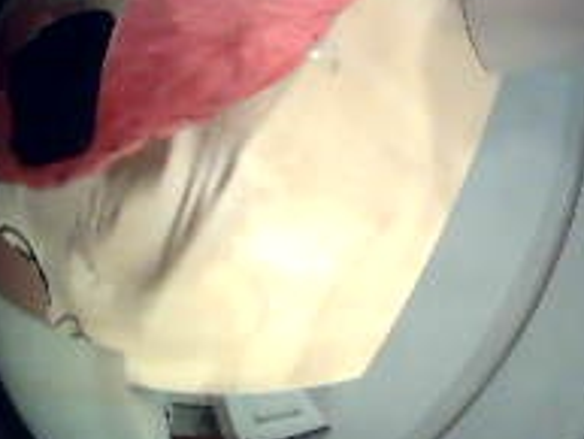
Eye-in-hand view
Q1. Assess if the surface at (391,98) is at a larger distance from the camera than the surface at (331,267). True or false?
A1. false

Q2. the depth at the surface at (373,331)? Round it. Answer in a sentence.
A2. In this image, the depth of the surface at (373,331) is roughly 30 cm.

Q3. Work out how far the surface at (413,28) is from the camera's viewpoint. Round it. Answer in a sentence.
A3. The image puts the surface at (413,28) at a depth of 16 cm.

